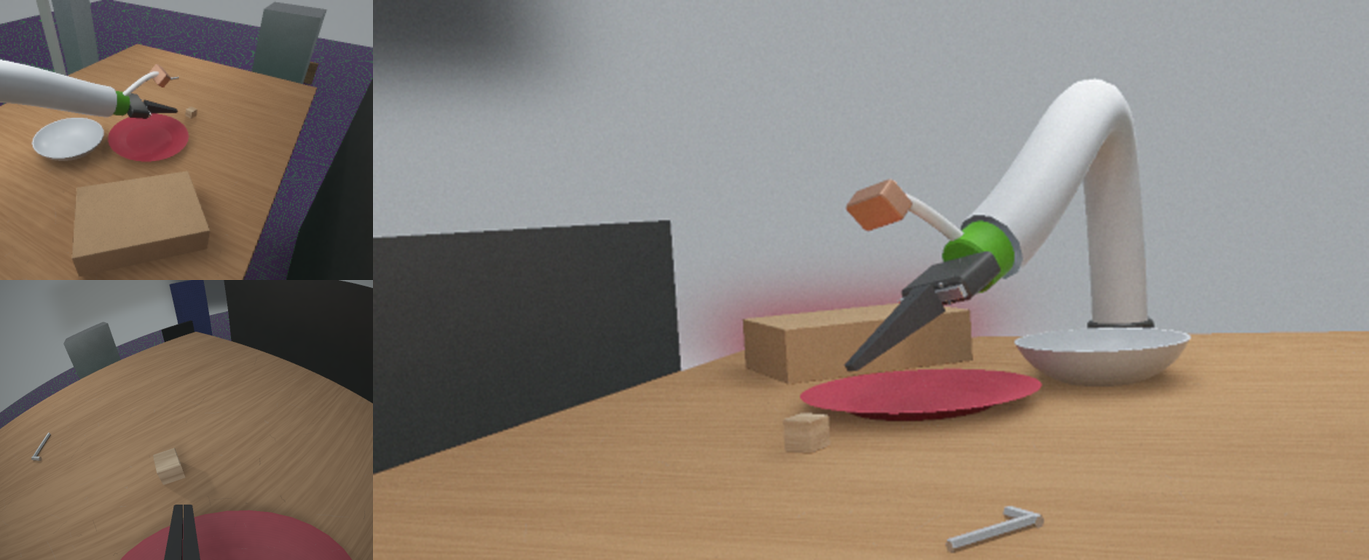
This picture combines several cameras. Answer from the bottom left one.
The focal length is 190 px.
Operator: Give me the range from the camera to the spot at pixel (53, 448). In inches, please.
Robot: That's 11.8 inches.
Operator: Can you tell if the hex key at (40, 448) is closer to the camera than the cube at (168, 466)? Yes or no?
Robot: No
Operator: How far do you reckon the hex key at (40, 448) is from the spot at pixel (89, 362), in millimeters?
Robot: Estimated: 1520 millimeters.
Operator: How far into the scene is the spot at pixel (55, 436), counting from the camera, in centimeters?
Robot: The camera is 32.8 centimeters from the spot at pixel (55, 436).
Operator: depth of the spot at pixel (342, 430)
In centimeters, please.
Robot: 21.2 centimeters, roughly.
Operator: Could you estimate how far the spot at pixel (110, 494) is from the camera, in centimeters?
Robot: 21.2 centimeters from the camera.
